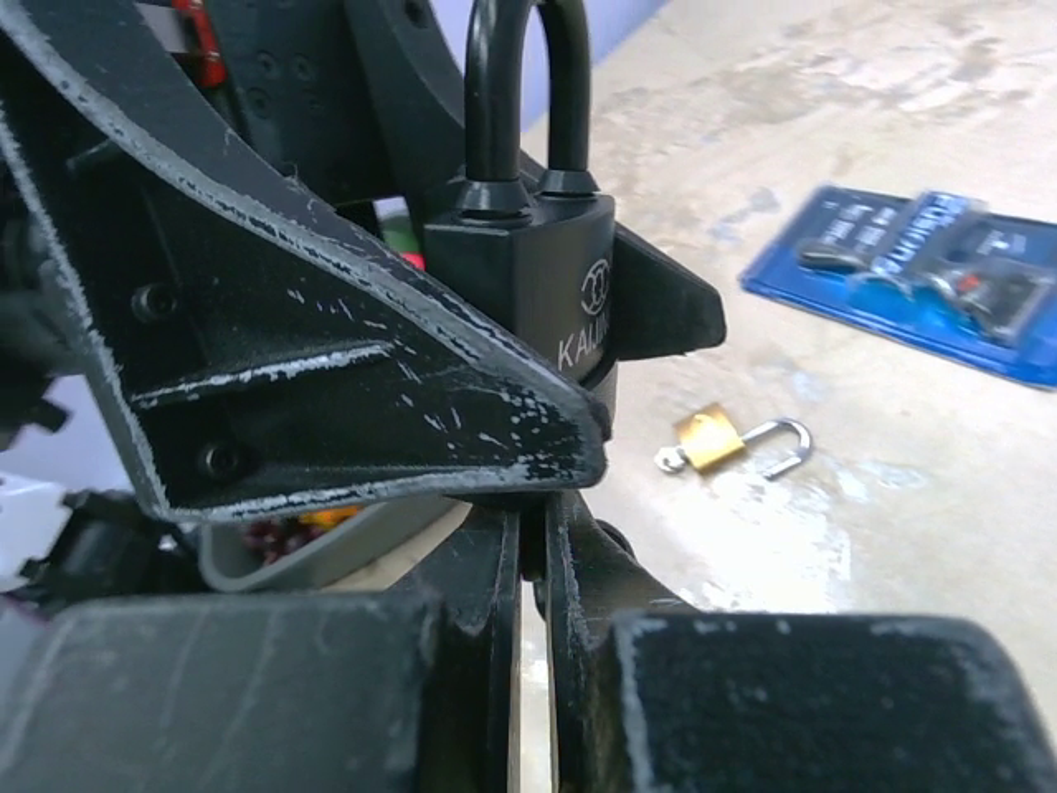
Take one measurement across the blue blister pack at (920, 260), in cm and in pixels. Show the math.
True span ~ 9.0 cm
Edge pixels: (896, 338), (942, 194)
Span in the image = sqrt((942 - 896)**2 + (338 - 194)**2) = 151 px
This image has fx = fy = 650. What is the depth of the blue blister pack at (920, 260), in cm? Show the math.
Depth = focal length * true span / span in the image = 650 * 9.0 / 151 = 38.7 cm
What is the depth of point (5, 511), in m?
0.389
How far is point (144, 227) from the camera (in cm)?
10.8
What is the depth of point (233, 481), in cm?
11.7
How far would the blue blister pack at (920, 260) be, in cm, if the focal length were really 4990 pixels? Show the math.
Depth = focal length * true span / span in the image = 4990 * 9.0 / 151 = 297.4 cm
